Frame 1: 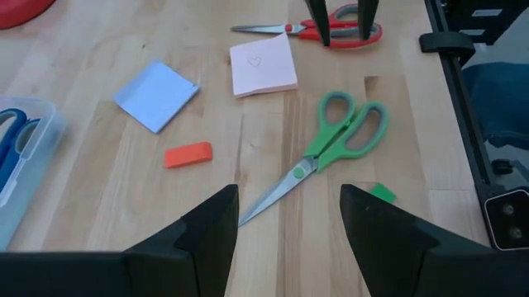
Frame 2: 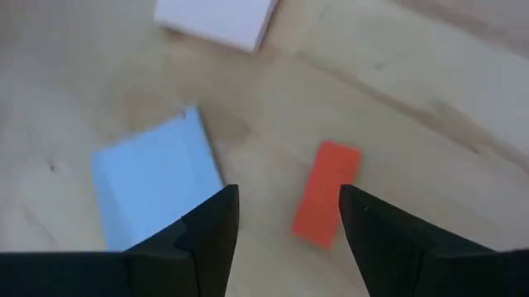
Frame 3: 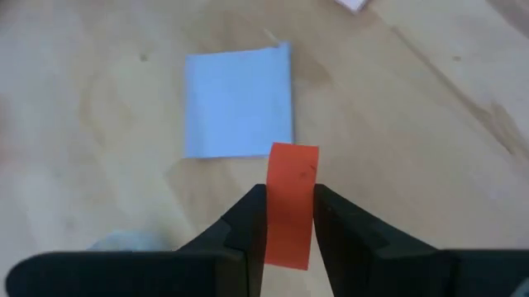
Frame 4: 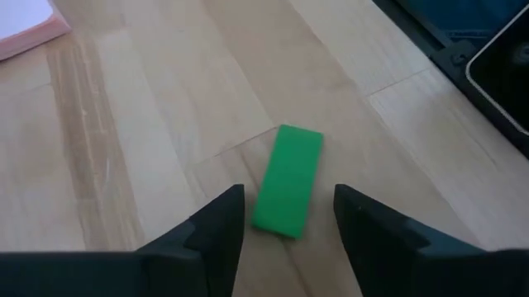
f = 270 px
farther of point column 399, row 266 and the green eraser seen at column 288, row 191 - The green eraser seen at column 288, row 191.
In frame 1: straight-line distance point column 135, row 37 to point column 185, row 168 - 23 centimeters.
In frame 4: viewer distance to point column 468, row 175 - 11 centimeters.
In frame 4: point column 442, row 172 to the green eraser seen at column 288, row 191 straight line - 7 centimeters.
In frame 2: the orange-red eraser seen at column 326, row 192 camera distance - 13 centimeters.
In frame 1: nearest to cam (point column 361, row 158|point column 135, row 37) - Point column 361, row 158.
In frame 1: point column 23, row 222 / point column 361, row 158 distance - 36 centimeters.
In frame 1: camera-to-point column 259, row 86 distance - 31 centimeters.
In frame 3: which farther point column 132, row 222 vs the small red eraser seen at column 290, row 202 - Point column 132, row 222.
